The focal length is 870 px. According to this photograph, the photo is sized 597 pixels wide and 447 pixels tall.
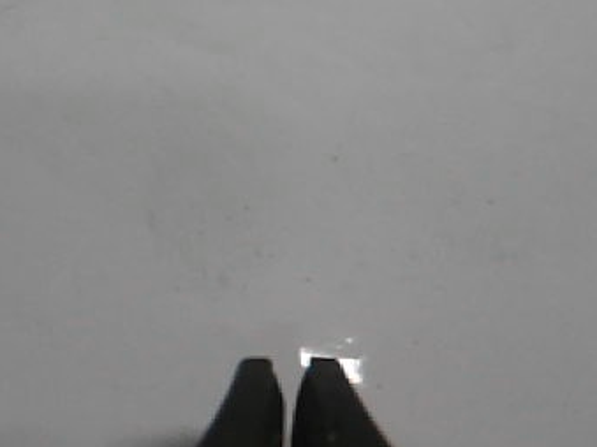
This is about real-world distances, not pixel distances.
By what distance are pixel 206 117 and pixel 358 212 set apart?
3.4 centimetres

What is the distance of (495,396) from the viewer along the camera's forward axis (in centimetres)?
16.7

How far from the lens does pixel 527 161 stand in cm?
16.6

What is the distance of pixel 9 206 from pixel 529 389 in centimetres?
10.3

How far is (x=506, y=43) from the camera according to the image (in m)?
0.166

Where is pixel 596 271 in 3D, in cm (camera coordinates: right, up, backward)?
(5.7, -0.9, -16.8)

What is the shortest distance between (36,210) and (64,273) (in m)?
0.013

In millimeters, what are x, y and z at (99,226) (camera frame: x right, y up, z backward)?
(-37, 0, -161)

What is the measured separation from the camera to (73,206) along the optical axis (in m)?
0.160

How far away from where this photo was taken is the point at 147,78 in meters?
0.160

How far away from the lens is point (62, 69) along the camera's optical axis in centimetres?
15.9

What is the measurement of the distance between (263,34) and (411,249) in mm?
49

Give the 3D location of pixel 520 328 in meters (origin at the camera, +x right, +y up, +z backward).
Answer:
(0.042, -0.020, -0.167)

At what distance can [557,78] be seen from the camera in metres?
0.166

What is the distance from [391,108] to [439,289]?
0.117 ft

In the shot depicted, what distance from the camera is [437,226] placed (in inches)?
6.51

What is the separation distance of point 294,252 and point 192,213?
20mm

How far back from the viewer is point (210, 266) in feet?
0.533
